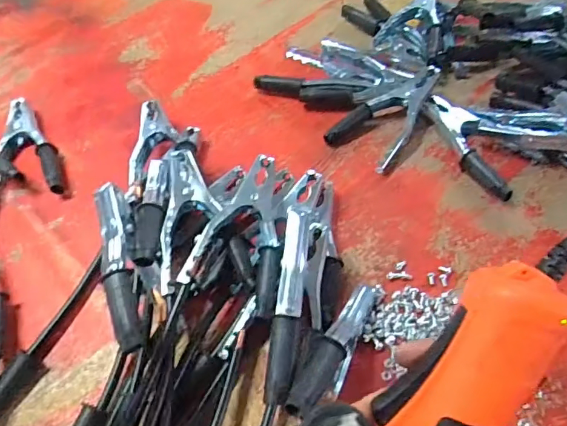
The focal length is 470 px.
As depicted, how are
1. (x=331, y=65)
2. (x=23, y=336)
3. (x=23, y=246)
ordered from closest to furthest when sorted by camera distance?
(x=23, y=336), (x=23, y=246), (x=331, y=65)

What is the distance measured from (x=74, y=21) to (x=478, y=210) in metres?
0.605

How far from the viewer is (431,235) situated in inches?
18.12

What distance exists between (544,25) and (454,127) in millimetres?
165

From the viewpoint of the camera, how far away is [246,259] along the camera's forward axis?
0.415m

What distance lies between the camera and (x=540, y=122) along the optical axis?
1.534ft

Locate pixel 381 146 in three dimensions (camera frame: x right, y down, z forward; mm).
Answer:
(110, -74, 519)

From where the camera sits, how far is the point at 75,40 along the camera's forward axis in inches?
25.81

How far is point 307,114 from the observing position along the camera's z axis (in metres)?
0.559

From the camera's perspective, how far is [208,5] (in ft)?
2.238

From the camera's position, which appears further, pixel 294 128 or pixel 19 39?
pixel 19 39

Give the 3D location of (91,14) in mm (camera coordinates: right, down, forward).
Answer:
(-279, -291, 690)

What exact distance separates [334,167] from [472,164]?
14.4 centimetres

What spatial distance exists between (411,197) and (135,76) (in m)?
0.383

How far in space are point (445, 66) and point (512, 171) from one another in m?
0.163

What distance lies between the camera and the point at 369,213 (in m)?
0.477

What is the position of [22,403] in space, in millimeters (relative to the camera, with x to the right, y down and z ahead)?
(-218, 160, 405)

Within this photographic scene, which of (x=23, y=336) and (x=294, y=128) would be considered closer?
(x=23, y=336)

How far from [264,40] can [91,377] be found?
1.498ft

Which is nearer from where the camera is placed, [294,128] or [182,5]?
[294,128]

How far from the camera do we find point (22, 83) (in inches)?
24.20

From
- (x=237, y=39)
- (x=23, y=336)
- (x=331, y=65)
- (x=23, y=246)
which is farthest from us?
(x=237, y=39)

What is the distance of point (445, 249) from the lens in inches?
17.69
